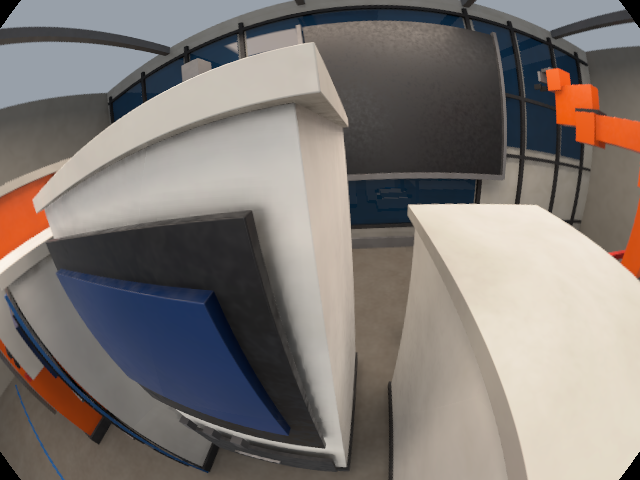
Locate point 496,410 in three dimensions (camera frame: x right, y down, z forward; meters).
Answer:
(0.266, 0.257, 0.207)

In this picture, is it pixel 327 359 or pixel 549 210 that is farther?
pixel 549 210

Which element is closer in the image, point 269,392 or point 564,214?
point 269,392

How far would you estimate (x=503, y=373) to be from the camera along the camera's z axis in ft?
0.754

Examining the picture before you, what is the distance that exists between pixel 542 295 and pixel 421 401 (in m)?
0.624

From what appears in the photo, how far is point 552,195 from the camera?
270.8cm

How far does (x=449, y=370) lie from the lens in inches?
19.17

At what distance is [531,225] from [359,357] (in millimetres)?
1755

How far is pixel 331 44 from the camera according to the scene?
2.325 meters

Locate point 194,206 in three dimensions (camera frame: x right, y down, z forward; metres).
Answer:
(-0.162, -0.043, 0.265)

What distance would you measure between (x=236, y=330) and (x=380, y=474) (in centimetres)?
162.7

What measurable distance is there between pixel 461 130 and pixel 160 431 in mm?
4277

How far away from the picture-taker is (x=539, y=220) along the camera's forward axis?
25.97 inches

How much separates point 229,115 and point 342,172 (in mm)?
669

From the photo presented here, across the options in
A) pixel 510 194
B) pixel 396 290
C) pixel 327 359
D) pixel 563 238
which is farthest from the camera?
pixel 510 194

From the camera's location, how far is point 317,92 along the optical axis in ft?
0.548

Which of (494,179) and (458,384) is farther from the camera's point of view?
(494,179)

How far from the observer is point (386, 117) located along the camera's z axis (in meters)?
2.703

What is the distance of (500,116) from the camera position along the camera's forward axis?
91.65 inches

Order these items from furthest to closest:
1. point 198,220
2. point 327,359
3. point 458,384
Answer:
point 458,384, point 327,359, point 198,220

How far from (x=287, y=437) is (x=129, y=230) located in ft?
2.289

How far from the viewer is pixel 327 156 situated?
0.423 meters

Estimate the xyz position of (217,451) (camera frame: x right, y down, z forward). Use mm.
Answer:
(-767, 1583, 1088)
